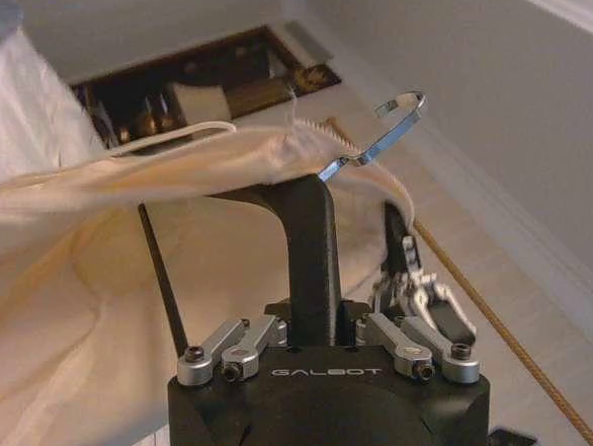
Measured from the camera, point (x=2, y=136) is eighty-two centimetres away.
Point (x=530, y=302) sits one hundred ninety-two centimetres from the camera.
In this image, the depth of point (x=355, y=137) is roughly two hundred seventy-two centimetres.
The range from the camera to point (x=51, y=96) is one hundred thirty-four centimetres.
